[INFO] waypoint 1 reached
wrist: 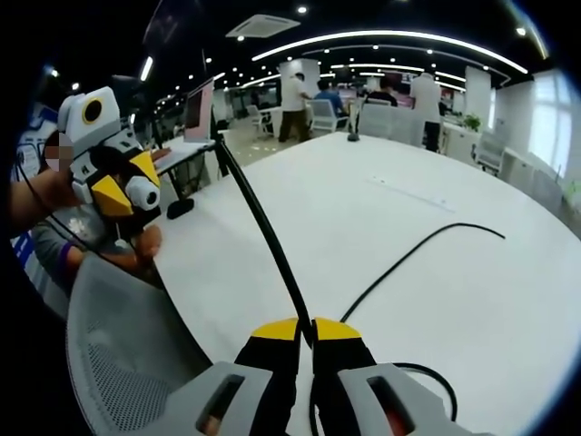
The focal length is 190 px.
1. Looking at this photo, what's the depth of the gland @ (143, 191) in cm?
Around 9.7 cm.
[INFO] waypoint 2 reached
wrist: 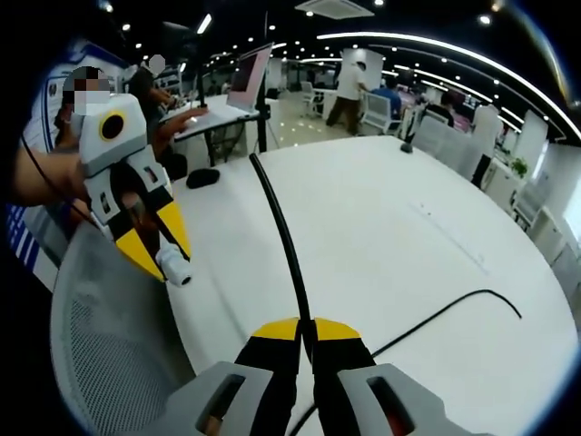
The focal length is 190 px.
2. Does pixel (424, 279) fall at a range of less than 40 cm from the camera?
yes
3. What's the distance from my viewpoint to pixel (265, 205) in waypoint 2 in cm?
I'd say 41.5 cm.
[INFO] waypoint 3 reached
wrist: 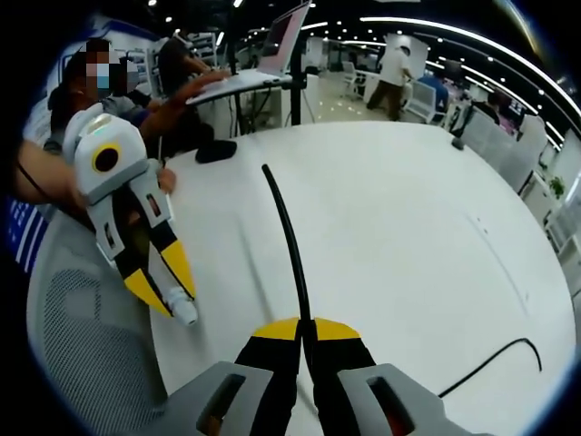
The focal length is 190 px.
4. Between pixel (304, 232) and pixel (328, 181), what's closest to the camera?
Pixel (304, 232) is closer to the camera.
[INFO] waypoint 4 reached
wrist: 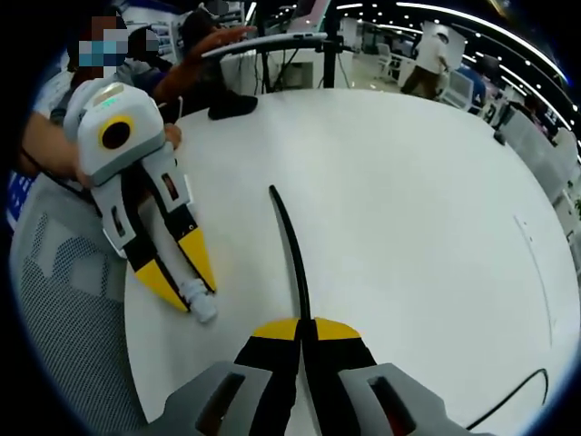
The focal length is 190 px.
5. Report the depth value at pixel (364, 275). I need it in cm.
Maybe 14.6 cm.
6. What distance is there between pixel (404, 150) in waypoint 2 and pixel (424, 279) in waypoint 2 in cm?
Looks like 73.4 cm.
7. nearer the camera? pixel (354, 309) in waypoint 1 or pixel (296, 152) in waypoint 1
Going with pixel (354, 309) in waypoint 1.
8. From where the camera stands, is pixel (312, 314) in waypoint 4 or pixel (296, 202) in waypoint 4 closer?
That would be pixel (312, 314) in waypoint 4.
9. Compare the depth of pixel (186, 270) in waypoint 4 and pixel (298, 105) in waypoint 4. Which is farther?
I think pixel (298, 105) in waypoint 4.
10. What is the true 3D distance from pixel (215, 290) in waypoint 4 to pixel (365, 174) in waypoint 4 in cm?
I get 19.7 cm.
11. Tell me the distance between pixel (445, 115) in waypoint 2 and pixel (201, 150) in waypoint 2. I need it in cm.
272.2 cm or so.
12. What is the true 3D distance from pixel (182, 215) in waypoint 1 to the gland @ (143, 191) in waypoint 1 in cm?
About 46.7 cm apart.
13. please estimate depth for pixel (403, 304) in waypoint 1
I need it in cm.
Close to 23.9 cm.
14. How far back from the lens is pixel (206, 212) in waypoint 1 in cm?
Roughly 49.4 cm from the viewpoint.
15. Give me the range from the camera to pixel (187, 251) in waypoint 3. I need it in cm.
Its depth is about 23.5 cm.
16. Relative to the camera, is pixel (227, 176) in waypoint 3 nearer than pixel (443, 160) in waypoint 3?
yes
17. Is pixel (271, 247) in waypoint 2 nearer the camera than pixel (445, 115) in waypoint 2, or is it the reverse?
Pixel (271, 247) in waypoint 2 is closest.
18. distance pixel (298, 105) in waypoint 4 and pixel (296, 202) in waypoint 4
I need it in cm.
24.9 cm
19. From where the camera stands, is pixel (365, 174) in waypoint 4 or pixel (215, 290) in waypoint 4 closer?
Looks like pixel (215, 290) in waypoint 4.
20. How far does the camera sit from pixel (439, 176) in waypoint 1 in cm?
57.3 cm or so.
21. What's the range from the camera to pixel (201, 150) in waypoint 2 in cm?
The depth is 136.3 cm.
